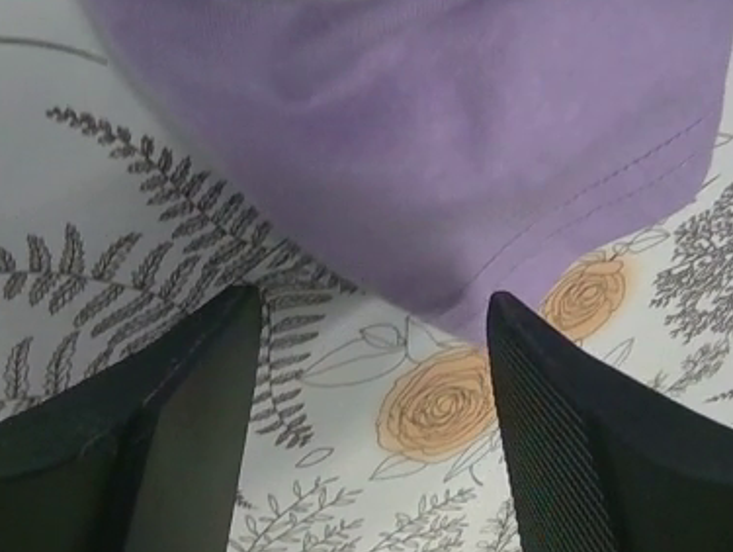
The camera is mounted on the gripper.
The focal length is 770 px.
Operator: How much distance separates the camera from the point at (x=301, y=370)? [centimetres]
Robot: 17.0 centimetres
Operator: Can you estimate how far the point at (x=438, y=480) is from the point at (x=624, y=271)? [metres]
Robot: 0.076 metres
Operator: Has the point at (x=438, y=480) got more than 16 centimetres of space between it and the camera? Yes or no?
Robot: yes
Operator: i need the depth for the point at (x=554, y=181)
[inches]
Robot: 5.7 inches
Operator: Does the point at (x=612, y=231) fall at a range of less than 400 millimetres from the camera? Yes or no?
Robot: yes
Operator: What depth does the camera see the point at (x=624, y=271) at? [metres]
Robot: 0.191 metres
